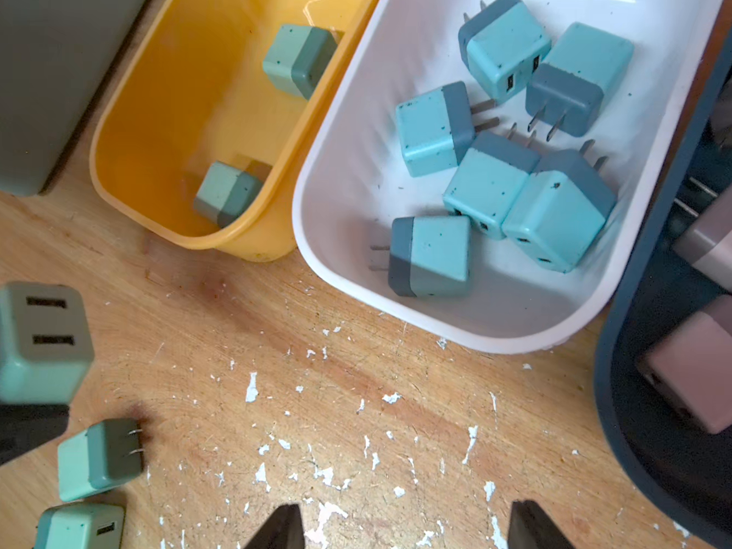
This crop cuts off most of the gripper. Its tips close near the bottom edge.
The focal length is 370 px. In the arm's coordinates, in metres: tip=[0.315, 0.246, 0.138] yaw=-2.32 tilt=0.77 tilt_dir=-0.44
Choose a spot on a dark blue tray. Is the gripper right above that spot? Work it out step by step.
Dark blue tray: pixel (687, 447)
Spot straight below the gripper: (467, 467)
Offset right in the picture ≈ 0.107 m
Offset up in the picture ≈ 0.013 m
Picture right, in the arm's axes = (cos(yaw), sin(yaw)) = (cos(-2.32), sin(-2.32)) = (-0.681, -0.732)
Picture up, in the arm's axes = (-sin(yaw), cos(yaw)) = (0.732, -0.681)
Move = offset right × picture right + offset up × picture up = 0.107 × (-0.681, -0.732) + 0.013 × (0.732, -0.681) = (-0.063, -0.087) m
Target = tip + move = (0.315, 0.246) + (-0.063, -0.087) = (0.252, 0.159) m
Length of the move = √((-0.063)² + (-0.087)²) = 0.107 m
Lined up (within 0.02 m)? 0.107 ≥ 0.02, so no
